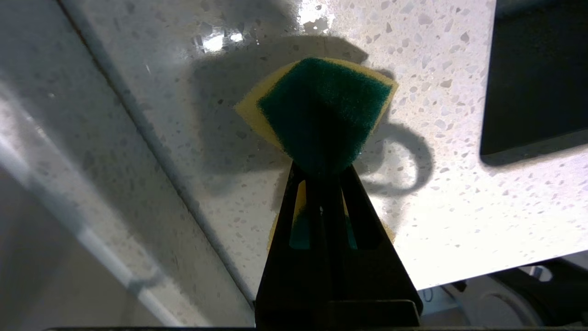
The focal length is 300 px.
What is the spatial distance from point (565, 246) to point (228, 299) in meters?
0.237

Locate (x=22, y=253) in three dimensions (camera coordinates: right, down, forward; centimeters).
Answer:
(-7.9, 2.4, 8.5)

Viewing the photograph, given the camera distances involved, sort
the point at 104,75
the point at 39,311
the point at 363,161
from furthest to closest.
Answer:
1. the point at 363,161
2. the point at 104,75
3. the point at 39,311

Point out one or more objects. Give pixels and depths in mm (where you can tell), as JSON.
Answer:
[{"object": "counter", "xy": [460, 193], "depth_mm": 175}, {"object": "sponge", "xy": [321, 105]}]

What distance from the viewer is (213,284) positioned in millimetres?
165

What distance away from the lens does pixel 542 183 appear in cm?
17.7

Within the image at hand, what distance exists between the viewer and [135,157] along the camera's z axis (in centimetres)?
12.6

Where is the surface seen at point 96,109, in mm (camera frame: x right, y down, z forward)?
(-74, -22, 109)

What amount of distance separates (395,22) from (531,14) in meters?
0.059

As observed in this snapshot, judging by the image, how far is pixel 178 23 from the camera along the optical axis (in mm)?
115

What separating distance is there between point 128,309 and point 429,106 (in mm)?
159

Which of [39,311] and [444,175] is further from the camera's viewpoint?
[444,175]

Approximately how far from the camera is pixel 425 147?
0.156 metres

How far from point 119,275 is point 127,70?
8.3 cm

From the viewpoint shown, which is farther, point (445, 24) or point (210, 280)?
point (210, 280)

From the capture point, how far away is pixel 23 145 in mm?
90

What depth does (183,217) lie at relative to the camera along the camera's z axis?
15.0cm

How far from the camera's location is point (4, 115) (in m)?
0.085
